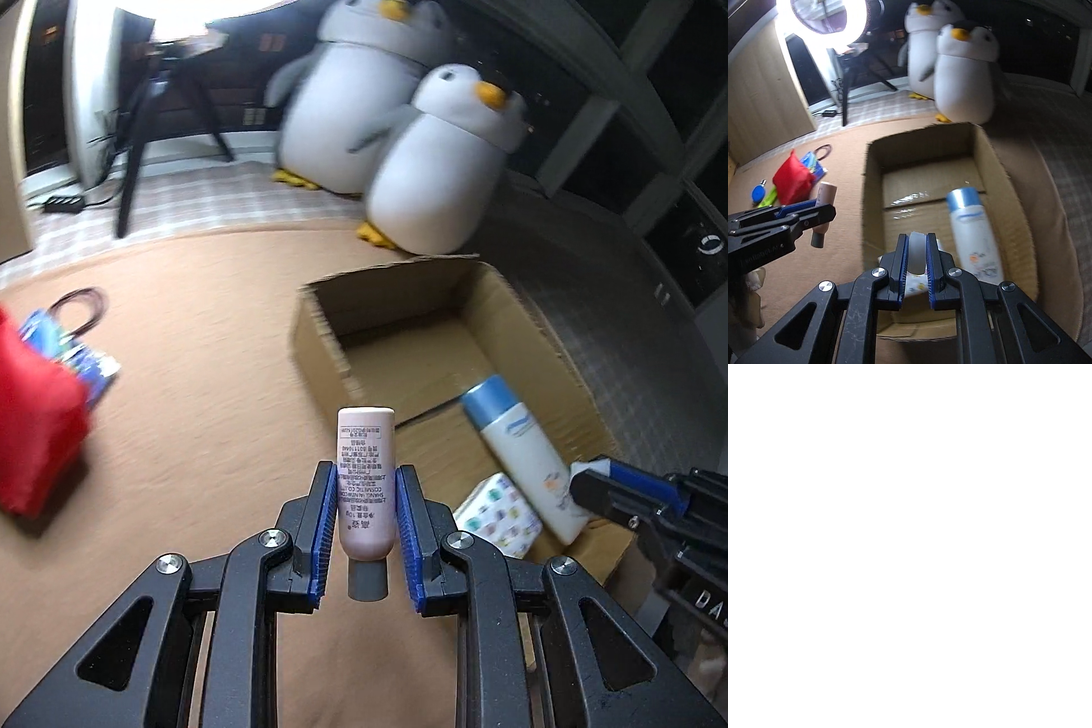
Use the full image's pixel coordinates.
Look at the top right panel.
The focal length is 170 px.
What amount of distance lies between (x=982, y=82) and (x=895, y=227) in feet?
0.864

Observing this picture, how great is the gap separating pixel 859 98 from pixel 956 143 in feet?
1.259

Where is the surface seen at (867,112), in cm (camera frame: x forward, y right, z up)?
(43.5, -11.6, 19.1)

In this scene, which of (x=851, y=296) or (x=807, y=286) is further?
(x=807, y=286)

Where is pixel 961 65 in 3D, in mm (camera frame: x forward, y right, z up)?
(218, 78, 184)

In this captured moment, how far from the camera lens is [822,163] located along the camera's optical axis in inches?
13.84

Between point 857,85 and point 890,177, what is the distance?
1.357 ft

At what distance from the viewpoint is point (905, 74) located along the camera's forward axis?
1.569 feet

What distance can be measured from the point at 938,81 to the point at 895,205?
227mm

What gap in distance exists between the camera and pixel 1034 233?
0.188m

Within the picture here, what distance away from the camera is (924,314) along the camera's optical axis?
0.163 meters

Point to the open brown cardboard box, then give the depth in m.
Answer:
(986,157), 0.223 m

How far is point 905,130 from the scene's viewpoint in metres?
0.350

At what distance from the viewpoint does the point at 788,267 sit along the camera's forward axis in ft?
0.756

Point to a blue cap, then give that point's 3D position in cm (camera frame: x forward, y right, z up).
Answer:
(964, 198), at (20.8, 6.8, -2.1)

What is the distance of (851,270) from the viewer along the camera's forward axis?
21.5 centimetres

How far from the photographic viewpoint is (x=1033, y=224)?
19.5 centimetres

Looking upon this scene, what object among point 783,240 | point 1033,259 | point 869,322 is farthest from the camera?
point 1033,259

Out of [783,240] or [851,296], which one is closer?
[851,296]
